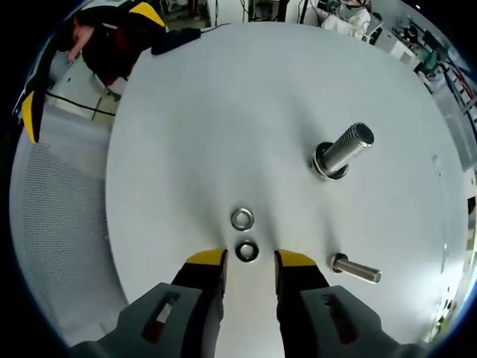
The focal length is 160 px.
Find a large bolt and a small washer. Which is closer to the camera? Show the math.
Large bolt: pixel (332, 156), depth ≈ 10.7 cm
Small washer: pixel (242, 219), depth ≈ 12.9 cm
Comparison: 10.7 < 12.9
Closer to the camera: large bolt
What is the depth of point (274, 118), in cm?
15.3
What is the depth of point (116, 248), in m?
0.122
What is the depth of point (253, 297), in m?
0.112
